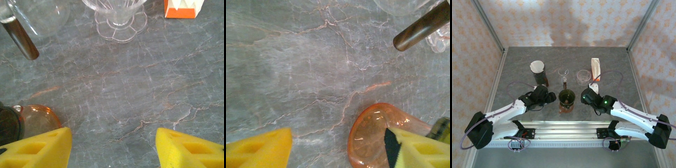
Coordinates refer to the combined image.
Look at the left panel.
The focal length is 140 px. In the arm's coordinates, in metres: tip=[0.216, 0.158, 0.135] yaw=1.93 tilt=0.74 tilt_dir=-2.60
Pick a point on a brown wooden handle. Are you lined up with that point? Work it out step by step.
Brown wooden handle: pixel (21, 40)
Going straight down, the gripper lands at: (126, 126)
Gap right in the picture ~ -0.145 m
Gap up in the picture ~ 0.121 m
Picture right, in the arm's axes = (cos(yaw), sin(yaw)) = (cos(1.93), sin(1.93)) = (-0.352, 0.936)
Picture up, in the arm's axes = (-sin(yaw), cos(yaw)) = (-0.936, -0.352)
Move = gap right * picture right + gap up * picture up = -0.145 * (-0.352, 0.936) + 0.121 * (-0.936, -0.352) = (-0.062, -0.178) m
Target = tip + move = (0.216, 0.158) + (-0.062, -0.178) = (0.154, -0.020) m
Length of the move = sqrt((-0.062)**2 + (-0.178)**2) = 0.188 m
Lined up (within 0.02 m)? 0.188 >= 0.02, so no
